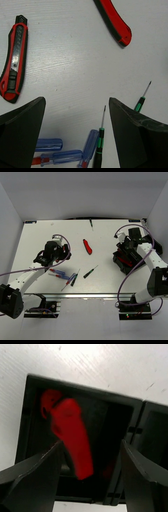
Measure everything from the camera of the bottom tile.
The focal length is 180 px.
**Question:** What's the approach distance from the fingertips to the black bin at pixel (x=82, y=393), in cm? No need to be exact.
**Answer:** 6

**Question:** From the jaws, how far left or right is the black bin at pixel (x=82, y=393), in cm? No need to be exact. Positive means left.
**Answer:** 1

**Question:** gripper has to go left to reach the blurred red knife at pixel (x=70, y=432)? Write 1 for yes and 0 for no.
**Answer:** 1

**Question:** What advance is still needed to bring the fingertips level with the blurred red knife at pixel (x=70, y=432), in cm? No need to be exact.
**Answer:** 4

